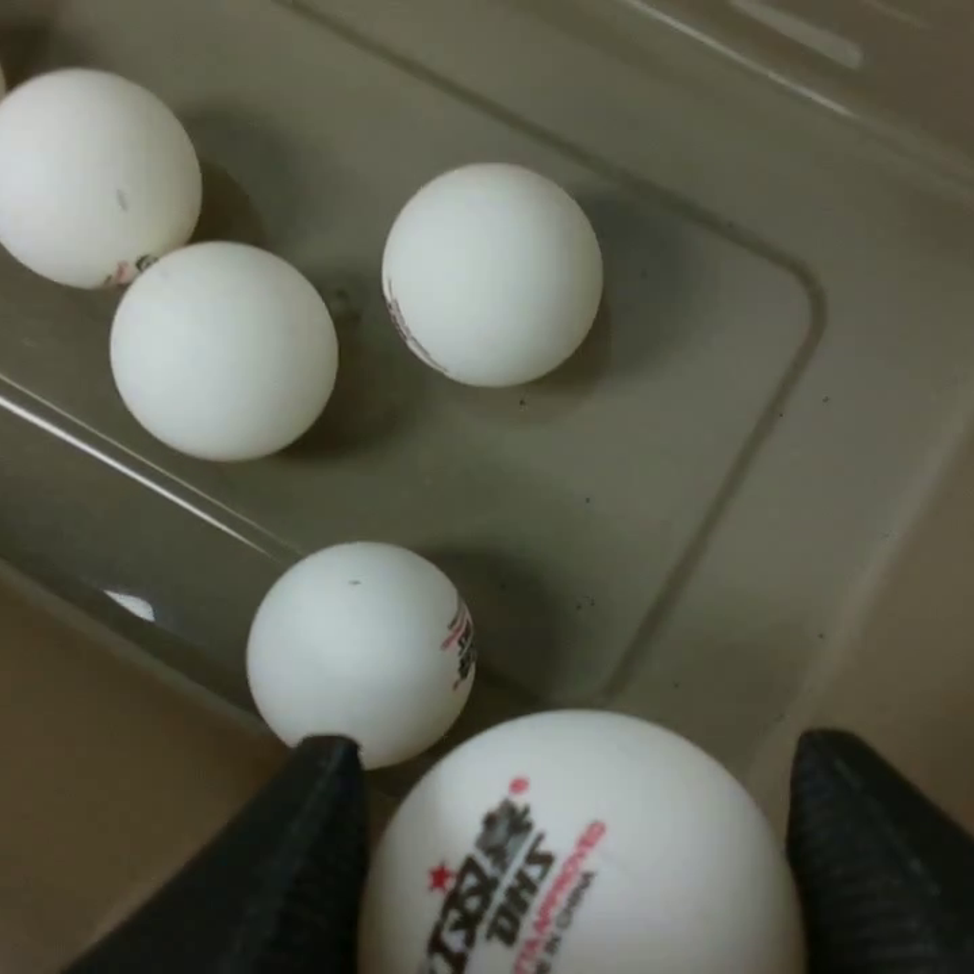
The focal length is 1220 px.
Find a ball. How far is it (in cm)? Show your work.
Pixel: (361, 631)
Opposite edges: (255, 619), (471, 683)
Apparent size = sqrt((471 - 255)**2 + (683 - 619)**2) = 225 px
Physical size ~ 3.7 cm
Distance = focal length * physical size / apparent size = 1220 * 3.7 / 225 = 20.1 cm
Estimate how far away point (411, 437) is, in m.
0.238
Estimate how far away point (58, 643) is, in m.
0.229
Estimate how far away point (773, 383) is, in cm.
23.2
